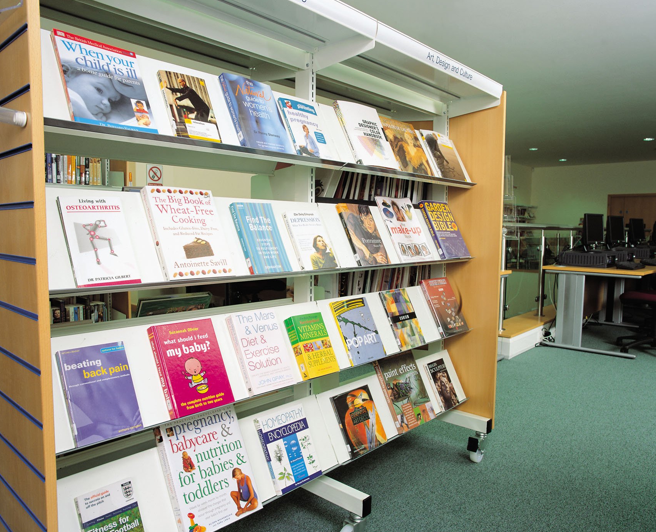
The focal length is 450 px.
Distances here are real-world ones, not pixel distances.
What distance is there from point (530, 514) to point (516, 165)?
11524mm

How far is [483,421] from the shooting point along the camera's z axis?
2.41 metres

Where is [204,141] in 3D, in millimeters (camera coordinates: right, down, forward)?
(-375, -378, 1377)

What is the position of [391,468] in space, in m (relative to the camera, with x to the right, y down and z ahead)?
(0.32, 1.02, 2.27)

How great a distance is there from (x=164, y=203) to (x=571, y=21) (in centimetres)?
403

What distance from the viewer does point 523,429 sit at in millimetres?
2728

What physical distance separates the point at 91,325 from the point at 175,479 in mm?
510

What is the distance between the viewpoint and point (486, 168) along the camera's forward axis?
97.9 inches

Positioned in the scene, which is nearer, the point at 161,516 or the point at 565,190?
the point at 161,516

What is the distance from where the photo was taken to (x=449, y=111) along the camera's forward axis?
2602 mm

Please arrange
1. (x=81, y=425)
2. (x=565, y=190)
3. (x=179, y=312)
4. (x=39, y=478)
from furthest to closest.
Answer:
1. (x=565, y=190)
2. (x=179, y=312)
3. (x=81, y=425)
4. (x=39, y=478)

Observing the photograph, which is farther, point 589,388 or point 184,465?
point 589,388

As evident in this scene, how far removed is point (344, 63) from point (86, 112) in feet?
4.00

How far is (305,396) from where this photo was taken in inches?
78.0

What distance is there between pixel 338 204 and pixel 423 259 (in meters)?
0.55

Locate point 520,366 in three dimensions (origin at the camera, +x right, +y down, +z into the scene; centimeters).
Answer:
(170, 89, 400)

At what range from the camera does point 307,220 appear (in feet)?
5.86

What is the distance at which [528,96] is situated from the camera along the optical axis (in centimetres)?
600

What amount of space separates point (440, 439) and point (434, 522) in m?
0.84

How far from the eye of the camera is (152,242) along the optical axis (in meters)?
1.32

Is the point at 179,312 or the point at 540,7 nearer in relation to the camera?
the point at 179,312

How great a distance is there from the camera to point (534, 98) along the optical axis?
6066mm

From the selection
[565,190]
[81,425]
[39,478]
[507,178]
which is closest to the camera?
[39,478]
